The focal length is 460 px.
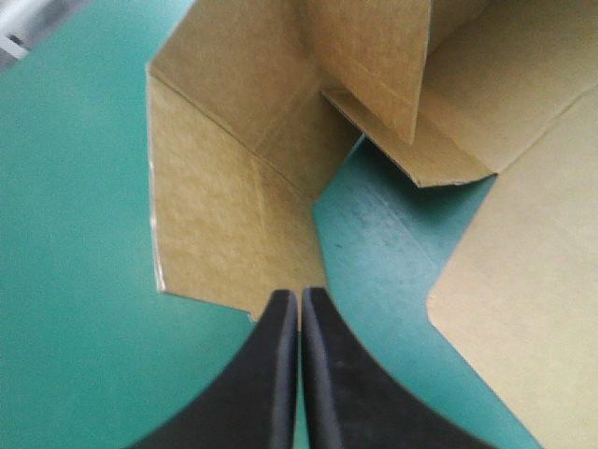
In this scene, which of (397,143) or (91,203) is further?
(91,203)

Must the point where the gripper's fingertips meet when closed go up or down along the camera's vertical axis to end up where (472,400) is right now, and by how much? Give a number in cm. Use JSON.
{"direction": "down", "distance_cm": 8.5}

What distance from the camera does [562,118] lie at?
1.002ft

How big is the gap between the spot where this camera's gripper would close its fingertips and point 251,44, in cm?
18.4

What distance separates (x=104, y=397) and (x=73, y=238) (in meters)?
0.148

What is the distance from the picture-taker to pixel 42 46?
1.821ft

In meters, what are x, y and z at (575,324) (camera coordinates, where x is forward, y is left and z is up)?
(0.268, -0.161, -0.071)

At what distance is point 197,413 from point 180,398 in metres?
0.297

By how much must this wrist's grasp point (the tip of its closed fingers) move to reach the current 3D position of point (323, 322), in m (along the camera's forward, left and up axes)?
(-0.024, -0.004, 0.006)

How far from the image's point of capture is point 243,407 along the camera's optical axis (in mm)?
68

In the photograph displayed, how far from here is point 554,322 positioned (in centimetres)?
27.2

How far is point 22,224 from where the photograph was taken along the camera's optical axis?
0.456m

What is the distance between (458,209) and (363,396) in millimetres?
262

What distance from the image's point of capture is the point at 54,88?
0.519m

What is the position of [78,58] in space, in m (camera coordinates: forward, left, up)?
(0.522, 0.242, 0.160)

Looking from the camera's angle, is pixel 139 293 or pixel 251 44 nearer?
pixel 251 44

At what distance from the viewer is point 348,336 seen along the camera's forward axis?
9.1 cm

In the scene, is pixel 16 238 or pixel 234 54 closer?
pixel 234 54

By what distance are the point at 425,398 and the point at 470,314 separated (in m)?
0.057

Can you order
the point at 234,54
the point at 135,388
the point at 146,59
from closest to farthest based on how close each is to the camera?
the point at 234,54 → the point at 135,388 → the point at 146,59

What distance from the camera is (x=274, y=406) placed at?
69 millimetres

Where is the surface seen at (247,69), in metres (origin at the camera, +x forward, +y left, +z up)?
(0.267, 0.028, 0.076)

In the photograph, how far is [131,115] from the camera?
0.459 metres

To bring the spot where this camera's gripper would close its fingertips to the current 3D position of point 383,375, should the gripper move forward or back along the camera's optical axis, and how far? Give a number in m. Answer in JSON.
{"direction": "back", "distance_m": 0.042}

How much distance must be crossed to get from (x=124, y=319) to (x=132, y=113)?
20.2 cm

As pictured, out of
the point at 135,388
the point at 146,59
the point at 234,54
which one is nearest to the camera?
the point at 234,54

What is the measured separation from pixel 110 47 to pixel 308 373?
19.92 inches
